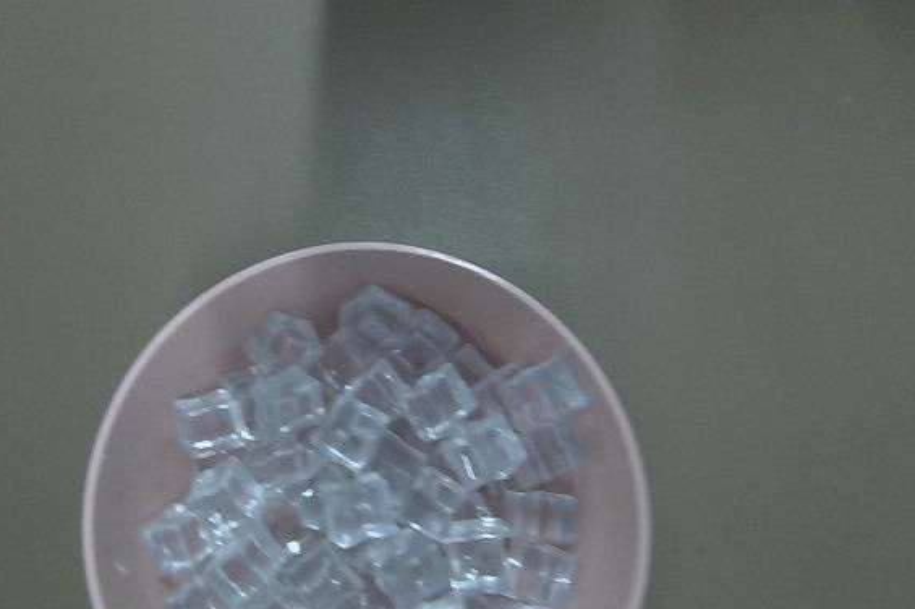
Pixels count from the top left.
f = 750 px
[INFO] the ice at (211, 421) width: 2.7 centimeters
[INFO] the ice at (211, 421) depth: 31.0 centimeters
